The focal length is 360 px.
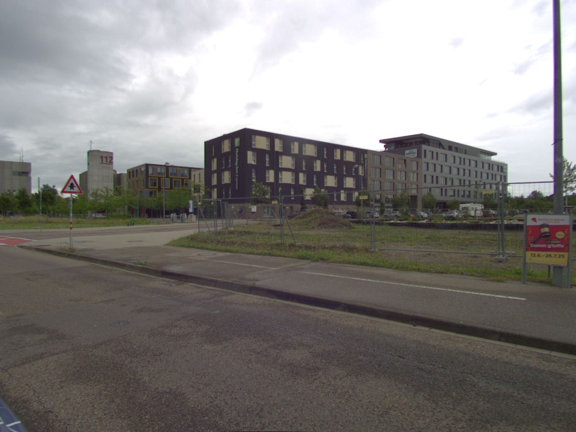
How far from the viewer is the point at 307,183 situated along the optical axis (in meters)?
75.2

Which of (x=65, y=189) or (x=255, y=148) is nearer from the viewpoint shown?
(x=65, y=189)

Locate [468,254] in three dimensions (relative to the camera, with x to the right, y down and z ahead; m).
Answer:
(6.04, 1.25, 12.40)

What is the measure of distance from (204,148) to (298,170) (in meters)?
20.9

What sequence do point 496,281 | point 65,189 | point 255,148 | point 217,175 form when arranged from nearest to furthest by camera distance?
point 496,281, point 65,189, point 255,148, point 217,175

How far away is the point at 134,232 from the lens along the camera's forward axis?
38.0 m

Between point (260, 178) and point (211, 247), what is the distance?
53793mm

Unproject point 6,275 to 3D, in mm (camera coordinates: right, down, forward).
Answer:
(-7623, 1572, 9321)

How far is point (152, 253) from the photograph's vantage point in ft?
44.4

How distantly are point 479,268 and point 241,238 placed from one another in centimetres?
1438

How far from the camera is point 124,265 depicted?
10.3m

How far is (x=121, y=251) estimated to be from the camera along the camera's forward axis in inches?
575

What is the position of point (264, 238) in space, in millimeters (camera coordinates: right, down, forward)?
(-1404, 1335, 21508)

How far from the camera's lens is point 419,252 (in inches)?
522

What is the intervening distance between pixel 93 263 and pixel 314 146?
224 ft

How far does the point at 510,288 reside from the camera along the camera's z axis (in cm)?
668

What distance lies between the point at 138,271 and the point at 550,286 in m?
8.97

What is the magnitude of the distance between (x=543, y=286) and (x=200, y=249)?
10.6 m

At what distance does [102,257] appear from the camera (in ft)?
40.4

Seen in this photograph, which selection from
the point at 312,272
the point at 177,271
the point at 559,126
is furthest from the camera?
the point at 177,271

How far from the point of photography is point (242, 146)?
65.1m

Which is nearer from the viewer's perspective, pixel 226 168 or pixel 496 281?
pixel 496 281
